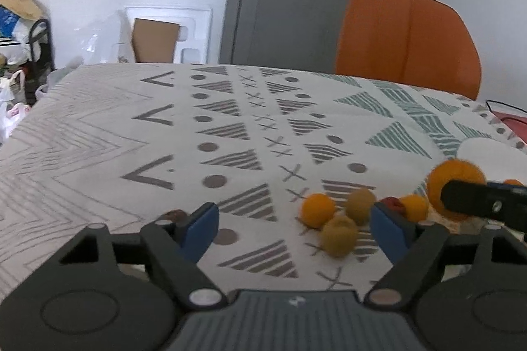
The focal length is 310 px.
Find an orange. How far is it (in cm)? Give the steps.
Position in the image: (318, 208)
Edge pixels: (305, 224), (328, 196)
Size in the image = √((328 - 305)² + (224 - 196)²) = 36 px
Actual size ≈ 2.6 cm
Depth = focal length · actual size / size in the image = 310 · 2.6 / 36 = 22.4 cm
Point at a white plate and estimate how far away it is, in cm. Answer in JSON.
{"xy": [499, 161], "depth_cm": 30.9}
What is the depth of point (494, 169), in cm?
30.3
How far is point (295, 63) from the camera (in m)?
1.705
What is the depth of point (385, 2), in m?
0.677
